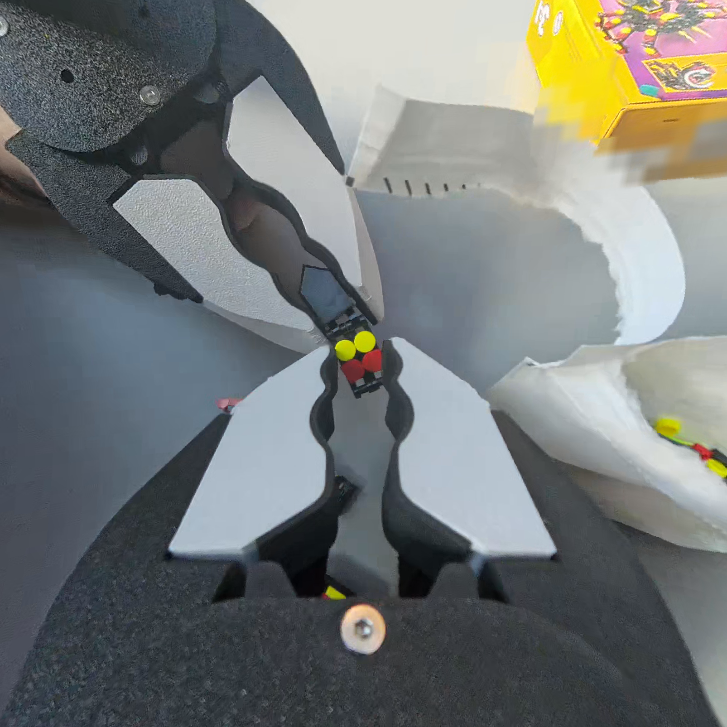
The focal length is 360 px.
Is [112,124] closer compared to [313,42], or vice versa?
[112,124]

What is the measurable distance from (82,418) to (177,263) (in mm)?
117

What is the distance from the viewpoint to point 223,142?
0.128 metres

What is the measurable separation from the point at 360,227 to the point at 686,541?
16.7 cm

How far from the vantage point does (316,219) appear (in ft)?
0.444

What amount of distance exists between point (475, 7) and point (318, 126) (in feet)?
0.895

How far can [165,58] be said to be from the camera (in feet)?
0.389

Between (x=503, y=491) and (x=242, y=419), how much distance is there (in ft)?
0.203

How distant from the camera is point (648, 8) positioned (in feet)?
0.695

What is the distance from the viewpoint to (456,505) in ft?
0.229

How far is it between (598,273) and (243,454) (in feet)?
0.705

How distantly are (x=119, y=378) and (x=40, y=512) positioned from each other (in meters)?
0.071

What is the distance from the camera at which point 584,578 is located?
58 millimetres

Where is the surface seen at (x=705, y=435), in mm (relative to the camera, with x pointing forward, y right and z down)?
(143, 135, 29)

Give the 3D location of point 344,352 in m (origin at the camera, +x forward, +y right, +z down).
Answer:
(0.136, -0.007, -0.004)

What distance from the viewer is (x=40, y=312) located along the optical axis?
0.209 meters

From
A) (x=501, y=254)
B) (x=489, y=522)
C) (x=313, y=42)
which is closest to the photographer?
(x=489, y=522)

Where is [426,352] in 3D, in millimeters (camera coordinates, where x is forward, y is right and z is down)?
(194, 33, -6)

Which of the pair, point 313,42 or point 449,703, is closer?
point 449,703

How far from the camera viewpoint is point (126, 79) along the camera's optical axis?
0.117m

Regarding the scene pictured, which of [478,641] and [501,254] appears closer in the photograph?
[478,641]

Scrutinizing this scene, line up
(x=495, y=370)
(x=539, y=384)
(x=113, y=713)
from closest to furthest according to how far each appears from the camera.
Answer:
(x=113, y=713)
(x=539, y=384)
(x=495, y=370)

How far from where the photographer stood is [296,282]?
0.211 m
